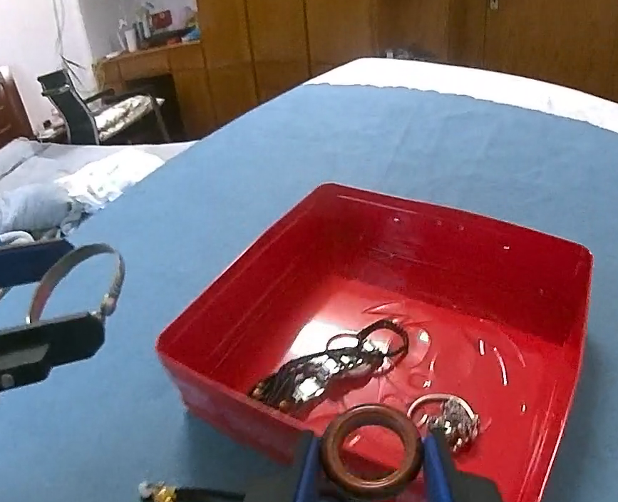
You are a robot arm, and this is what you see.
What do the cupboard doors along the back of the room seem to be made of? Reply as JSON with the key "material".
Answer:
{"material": "wood"}
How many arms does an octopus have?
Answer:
Eight arms
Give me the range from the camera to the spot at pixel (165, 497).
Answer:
Maybe 243 mm.
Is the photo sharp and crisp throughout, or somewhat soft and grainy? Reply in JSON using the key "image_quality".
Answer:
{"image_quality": "somewhat soft and grainy"}
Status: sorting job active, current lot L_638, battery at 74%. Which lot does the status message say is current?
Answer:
L_638
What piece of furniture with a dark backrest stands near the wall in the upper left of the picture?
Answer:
It is a chair with armrests.
